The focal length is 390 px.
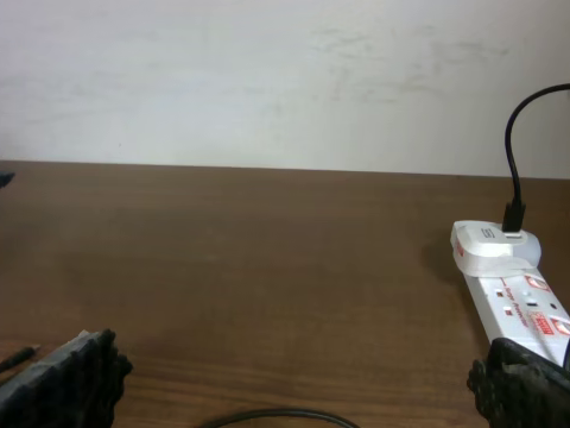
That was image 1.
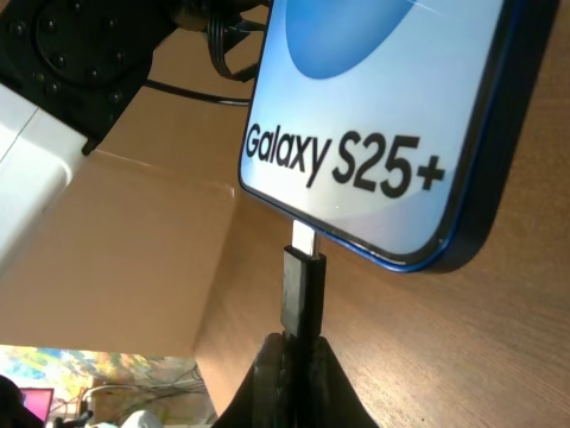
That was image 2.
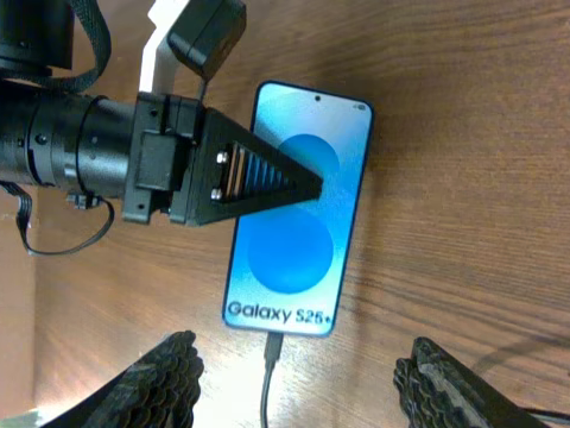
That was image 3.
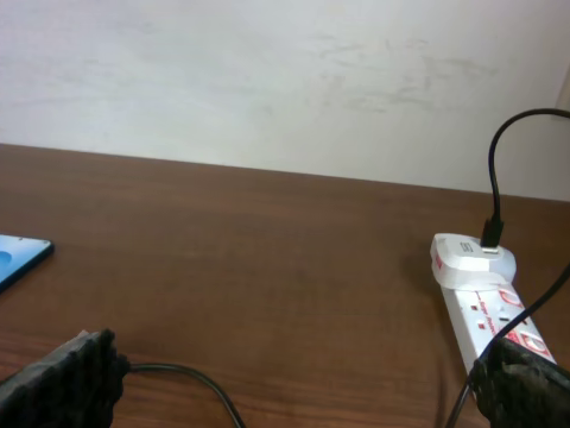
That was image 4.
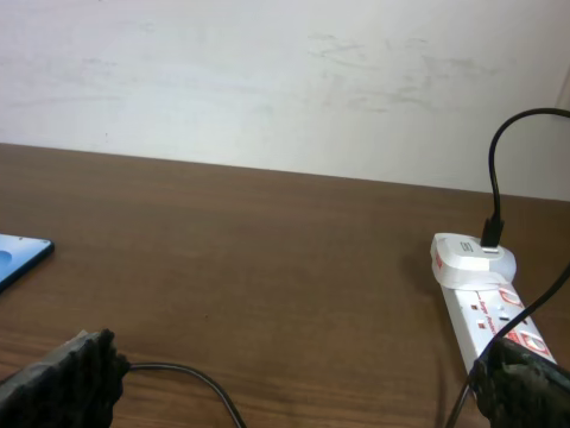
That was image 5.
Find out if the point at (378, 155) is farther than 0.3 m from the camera Yes.
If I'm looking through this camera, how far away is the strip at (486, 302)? About 0.335 m.
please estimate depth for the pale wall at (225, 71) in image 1 About 0.568 m.
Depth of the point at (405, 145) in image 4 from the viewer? About 0.585 m.
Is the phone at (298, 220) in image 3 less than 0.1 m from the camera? No.
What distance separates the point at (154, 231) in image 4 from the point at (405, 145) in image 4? About 0.382 m.
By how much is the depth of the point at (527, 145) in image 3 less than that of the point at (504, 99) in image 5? 0.338 m.
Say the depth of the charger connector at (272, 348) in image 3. About 0.260 m.
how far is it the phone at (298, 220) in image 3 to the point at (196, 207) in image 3 About 0.064 m.
